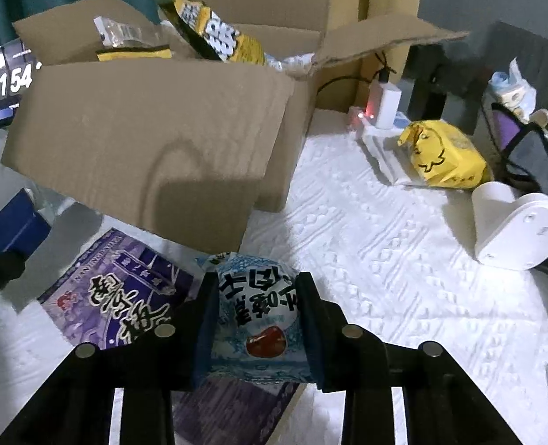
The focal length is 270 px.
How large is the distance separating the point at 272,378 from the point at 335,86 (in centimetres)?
41.9

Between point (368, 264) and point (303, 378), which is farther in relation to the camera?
point (368, 264)

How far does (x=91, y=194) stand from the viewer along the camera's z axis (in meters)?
0.161

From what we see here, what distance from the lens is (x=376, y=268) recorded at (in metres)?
0.209

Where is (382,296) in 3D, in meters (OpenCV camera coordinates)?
(0.083, 0.056, 0.191)

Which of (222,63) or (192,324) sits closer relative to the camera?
(192,324)

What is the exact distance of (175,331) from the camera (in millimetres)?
75

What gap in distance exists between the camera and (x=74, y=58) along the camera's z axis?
0.673 ft

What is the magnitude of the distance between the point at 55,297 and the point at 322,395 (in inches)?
8.00

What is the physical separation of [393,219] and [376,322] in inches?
4.36

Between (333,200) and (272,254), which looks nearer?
(272,254)

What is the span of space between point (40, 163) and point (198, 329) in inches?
8.43

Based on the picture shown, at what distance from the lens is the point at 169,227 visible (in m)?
0.159

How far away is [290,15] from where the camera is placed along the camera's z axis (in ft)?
0.950

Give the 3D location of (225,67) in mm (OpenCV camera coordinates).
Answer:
(-29, -95, 147)

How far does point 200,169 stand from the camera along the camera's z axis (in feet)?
0.506

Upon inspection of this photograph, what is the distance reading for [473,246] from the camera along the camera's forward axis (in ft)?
0.742

